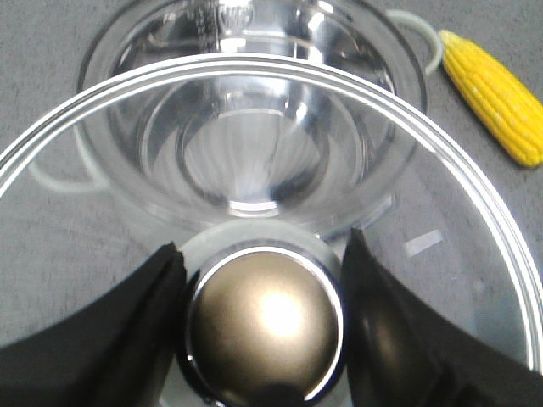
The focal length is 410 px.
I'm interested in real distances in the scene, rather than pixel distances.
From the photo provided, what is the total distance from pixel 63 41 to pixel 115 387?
19.46 inches

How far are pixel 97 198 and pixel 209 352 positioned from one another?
1.054 feet

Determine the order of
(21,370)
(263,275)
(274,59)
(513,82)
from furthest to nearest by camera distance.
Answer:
1. (513,82)
2. (274,59)
3. (263,275)
4. (21,370)

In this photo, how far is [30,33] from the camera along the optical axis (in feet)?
1.567

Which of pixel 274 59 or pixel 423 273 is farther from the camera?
pixel 423 273

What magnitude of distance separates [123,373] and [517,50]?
0.576 meters

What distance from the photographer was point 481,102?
1.415ft

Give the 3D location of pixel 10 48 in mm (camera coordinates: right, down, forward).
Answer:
(-291, -151, 466)

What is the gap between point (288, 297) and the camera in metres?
0.107

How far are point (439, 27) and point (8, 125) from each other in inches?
19.82

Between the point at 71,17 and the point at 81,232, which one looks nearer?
the point at 81,232

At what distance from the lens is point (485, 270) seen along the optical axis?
1.231ft

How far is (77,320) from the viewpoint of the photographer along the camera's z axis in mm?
77

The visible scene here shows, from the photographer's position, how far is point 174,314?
106 millimetres

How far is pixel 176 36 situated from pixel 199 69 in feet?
0.593

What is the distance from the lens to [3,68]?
17.80 inches

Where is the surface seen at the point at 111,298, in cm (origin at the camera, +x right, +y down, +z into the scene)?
(-3.3, 2.3, 8.5)

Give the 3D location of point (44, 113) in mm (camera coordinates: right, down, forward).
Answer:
(-232, -73, 427)

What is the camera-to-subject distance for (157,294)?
9.4 cm

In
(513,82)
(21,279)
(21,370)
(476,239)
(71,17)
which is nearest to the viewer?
(21,370)

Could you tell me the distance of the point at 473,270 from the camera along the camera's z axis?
0.374 metres

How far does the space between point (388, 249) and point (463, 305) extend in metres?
0.076

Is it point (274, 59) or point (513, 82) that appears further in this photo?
point (513, 82)
